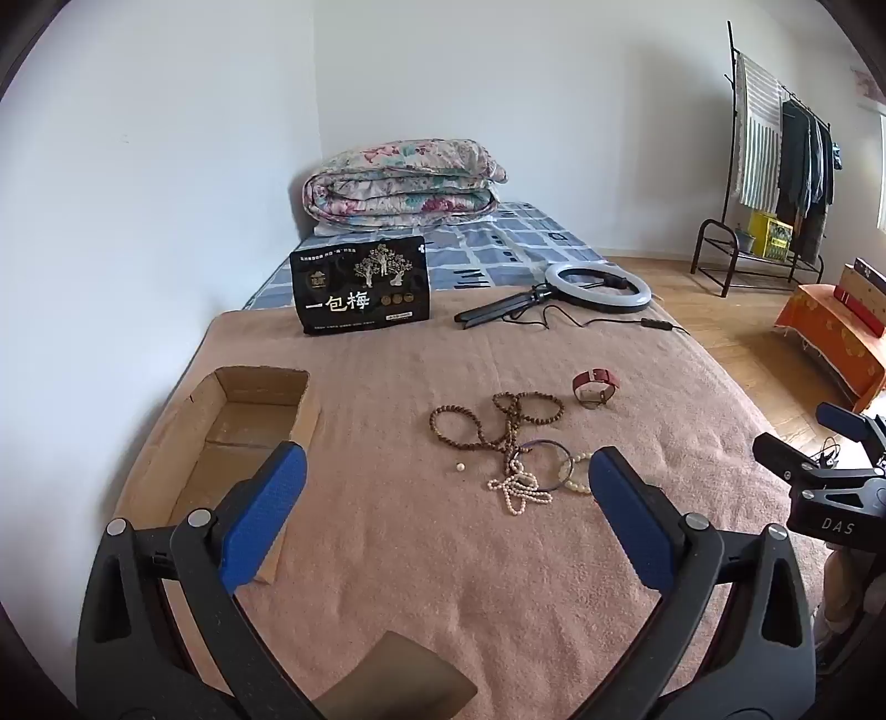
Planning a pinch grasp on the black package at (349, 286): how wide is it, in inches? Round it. Approx. 6 inches
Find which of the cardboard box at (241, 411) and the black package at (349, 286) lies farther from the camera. The black package
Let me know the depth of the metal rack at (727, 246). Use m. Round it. Approx. 1.44 metres
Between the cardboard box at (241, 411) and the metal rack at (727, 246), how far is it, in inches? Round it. Approx. 92 inches
